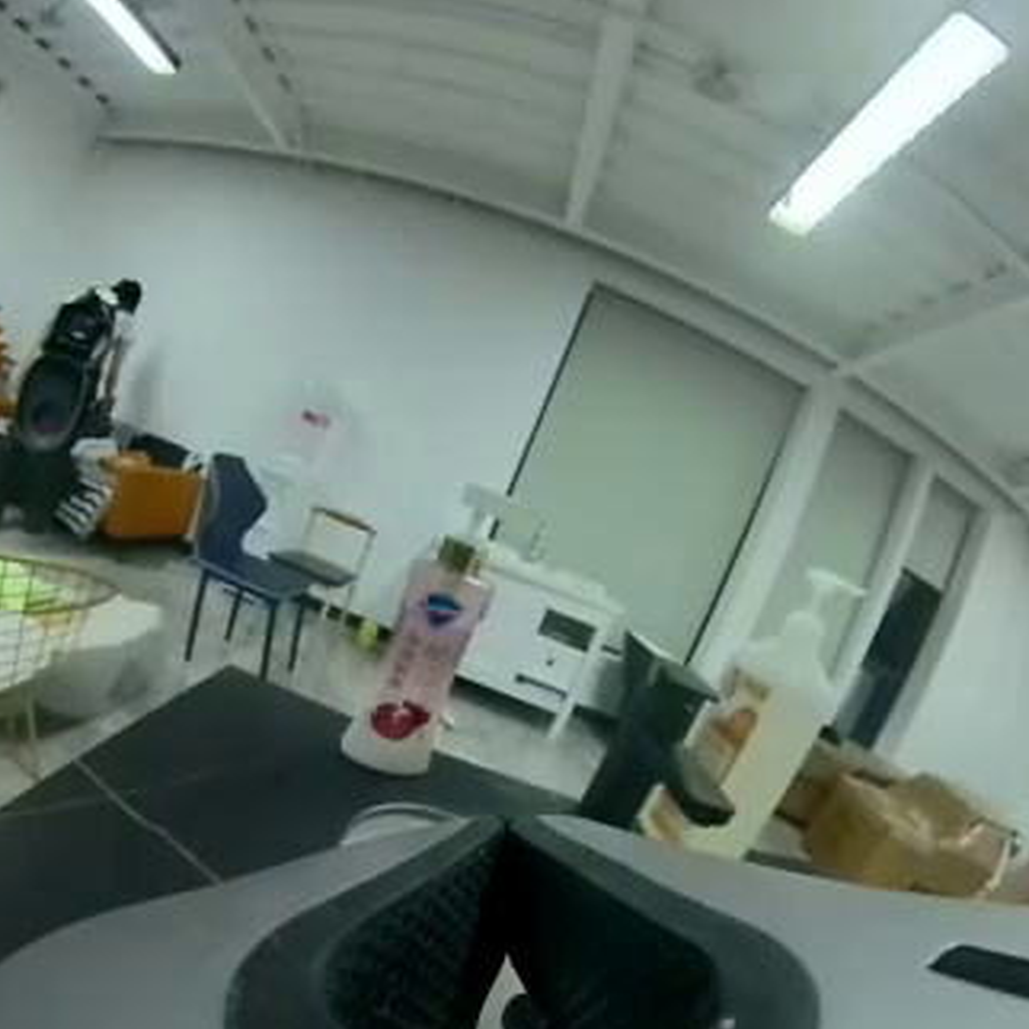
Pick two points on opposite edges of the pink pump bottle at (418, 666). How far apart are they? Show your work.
Physical span ≈ 20.8 cm
Edge pixels: (378, 768), (469, 540)
Span in the image = √((469 - 378)² + (768 - 540)²) = 245 px
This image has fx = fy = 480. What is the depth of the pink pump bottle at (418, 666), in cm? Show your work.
Distance = focal length · physical span / span in the image = 480 · 20.8 / 245 = 40.8 cm
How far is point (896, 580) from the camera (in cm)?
287.9
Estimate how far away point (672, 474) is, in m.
2.98
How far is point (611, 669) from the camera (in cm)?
294.8
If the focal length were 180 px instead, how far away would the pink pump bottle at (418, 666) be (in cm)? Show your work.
Distance = focal length · physical span / span in the image = 180 · 20.8 / 245 = 15.3 cm
